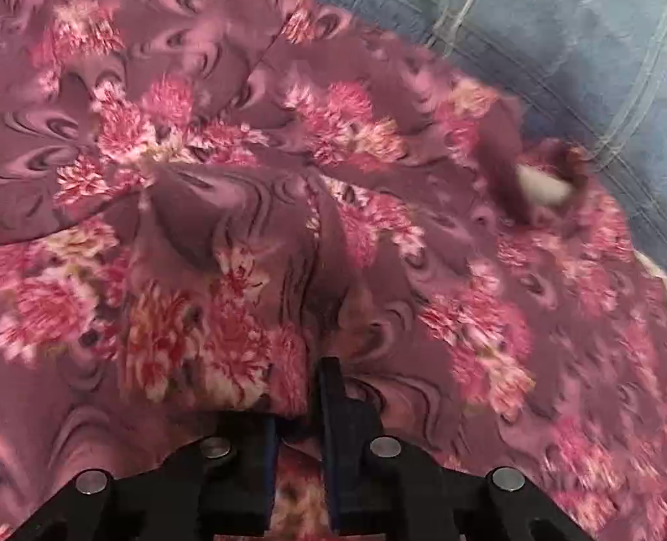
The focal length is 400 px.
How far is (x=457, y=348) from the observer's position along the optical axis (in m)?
0.132

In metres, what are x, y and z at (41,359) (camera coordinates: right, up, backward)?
(-0.081, -0.026, -0.089)

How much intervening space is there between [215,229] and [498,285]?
12.0cm

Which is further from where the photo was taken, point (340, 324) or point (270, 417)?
point (340, 324)

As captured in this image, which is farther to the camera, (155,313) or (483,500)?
(155,313)

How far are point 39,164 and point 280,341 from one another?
0.112 m

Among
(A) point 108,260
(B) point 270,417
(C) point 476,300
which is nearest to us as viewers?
(B) point 270,417

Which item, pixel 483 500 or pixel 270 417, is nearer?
pixel 483 500

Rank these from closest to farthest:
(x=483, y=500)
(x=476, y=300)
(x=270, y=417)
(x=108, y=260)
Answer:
(x=483, y=500) < (x=270, y=417) < (x=108, y=260) < (x=476, y=300)

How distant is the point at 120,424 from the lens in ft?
0.292

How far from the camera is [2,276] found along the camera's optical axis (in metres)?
0.093

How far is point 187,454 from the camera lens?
0.071 m

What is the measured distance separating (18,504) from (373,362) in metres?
0.110

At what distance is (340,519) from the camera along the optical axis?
0.064 m

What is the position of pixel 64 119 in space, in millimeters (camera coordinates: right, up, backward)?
(-109, 62, -129)

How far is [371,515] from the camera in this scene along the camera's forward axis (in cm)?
6.4

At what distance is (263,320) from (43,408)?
67 mm

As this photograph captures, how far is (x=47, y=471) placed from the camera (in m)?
0.076

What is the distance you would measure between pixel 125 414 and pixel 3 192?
0.090 meters

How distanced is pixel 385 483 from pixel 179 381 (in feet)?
0.162

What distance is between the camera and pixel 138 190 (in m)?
0.126

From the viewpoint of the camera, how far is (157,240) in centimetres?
9.4

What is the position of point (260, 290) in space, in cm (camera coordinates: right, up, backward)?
(-1.7, -0.5, -9.5)
